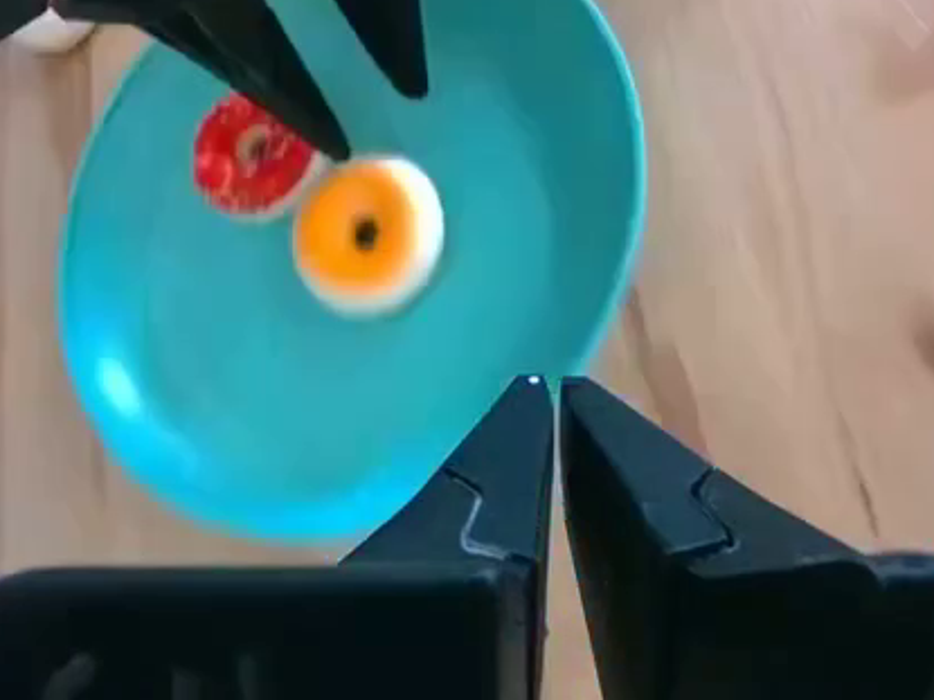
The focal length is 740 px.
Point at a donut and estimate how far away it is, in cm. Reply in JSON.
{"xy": [372, 217], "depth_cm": 22.1}
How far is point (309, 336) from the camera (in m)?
0.232
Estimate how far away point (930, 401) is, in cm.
17.8
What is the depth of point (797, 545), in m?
0.060
